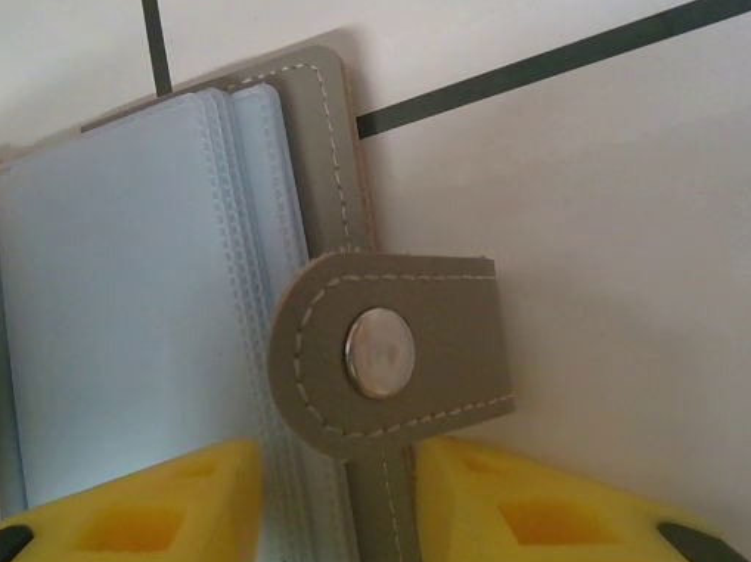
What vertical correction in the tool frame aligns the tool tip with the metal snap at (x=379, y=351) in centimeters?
3.5 cm up
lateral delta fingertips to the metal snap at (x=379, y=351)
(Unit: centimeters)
0.3 cm right
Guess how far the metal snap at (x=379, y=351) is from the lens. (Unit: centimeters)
6.2 cm
